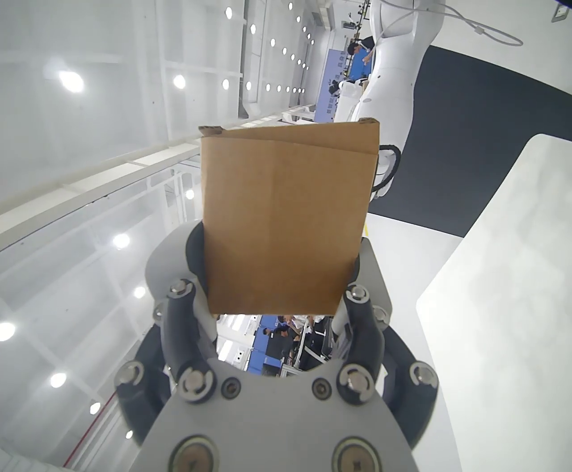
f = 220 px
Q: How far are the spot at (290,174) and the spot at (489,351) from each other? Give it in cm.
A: 61.9 cm or so.
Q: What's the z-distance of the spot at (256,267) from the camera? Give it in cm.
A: 10.6 cm or so.
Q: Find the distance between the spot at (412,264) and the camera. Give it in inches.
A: Looks like 82.7 in.
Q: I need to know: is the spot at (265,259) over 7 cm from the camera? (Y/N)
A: Y
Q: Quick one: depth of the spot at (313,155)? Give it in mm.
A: The camera is 95 mm from the spot at (313,155).
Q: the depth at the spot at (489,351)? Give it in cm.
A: Maybe 42.4 cm.
